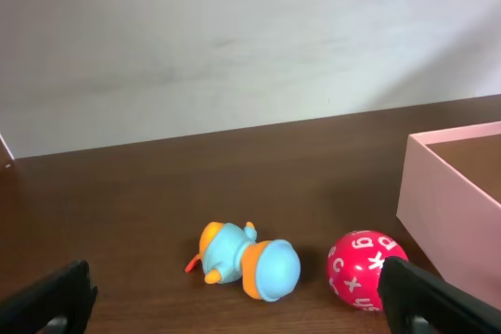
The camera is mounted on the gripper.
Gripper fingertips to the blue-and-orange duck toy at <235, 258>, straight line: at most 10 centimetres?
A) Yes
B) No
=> B
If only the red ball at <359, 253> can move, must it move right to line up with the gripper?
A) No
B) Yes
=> A
